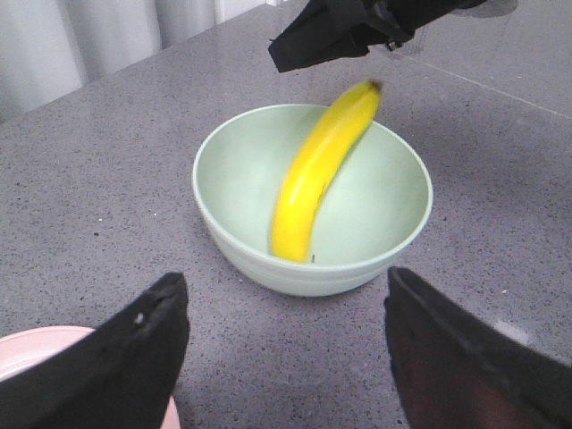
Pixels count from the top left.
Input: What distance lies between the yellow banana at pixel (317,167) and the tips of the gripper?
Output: 10.5 in
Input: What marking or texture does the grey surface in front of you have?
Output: Fine dark speckles
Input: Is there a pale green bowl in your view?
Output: Yes, there is.
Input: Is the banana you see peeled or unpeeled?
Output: It looks unpeeled.
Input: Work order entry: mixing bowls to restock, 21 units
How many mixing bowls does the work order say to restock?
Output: 21 units
